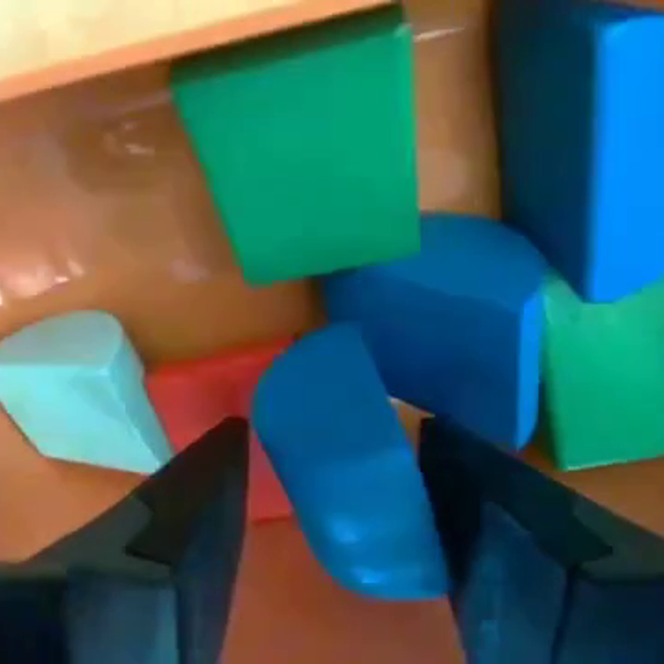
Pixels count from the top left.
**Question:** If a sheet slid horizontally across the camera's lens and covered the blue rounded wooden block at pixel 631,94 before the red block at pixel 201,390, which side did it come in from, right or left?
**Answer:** right

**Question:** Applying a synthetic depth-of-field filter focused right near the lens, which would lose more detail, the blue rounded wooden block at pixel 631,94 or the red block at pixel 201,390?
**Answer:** the red block

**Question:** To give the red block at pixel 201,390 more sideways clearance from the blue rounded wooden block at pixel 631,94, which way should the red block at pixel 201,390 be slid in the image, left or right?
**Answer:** left

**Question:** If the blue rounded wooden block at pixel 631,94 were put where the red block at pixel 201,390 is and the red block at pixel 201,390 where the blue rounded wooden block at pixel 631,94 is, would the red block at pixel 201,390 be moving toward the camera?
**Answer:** yes

